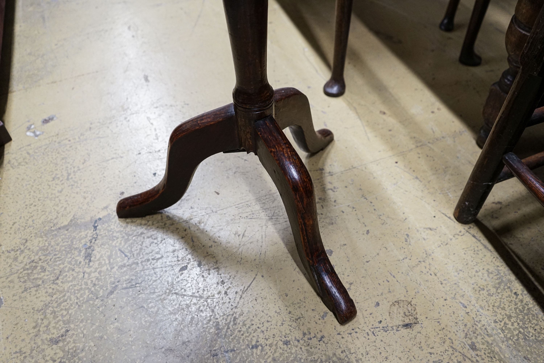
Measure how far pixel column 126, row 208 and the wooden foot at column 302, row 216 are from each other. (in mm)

333 millimetres

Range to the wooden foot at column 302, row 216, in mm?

800 millimetres

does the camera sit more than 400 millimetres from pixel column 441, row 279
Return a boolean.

true

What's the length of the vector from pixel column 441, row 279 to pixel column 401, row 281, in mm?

63 millimetres

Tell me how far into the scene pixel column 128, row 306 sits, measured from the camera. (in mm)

868 millimetres

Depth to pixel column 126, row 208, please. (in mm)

965 millimetres

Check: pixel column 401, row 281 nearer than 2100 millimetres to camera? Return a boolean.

true

